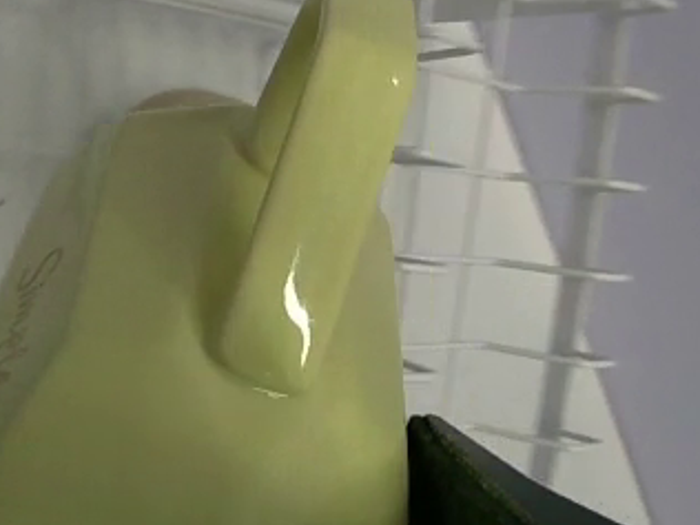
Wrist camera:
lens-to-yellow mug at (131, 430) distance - 0.11m.
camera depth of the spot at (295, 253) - 0.12m.
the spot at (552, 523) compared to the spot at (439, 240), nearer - The spot at (552, 523).
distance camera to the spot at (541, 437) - 0.41m.
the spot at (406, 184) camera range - 0.68m.
